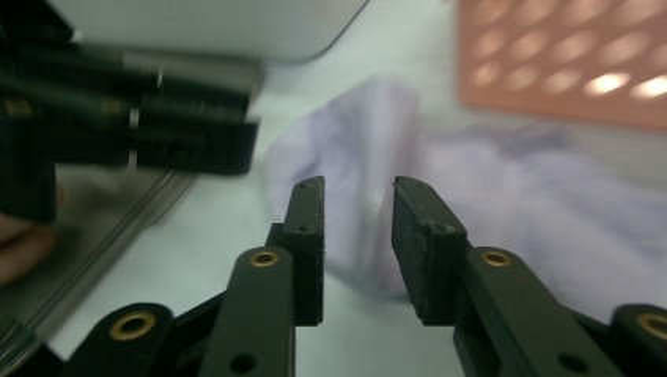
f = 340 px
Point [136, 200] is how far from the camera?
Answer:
7.3 inches
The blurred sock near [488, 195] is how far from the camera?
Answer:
5.5 inches
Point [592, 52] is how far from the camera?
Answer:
4.9 inches
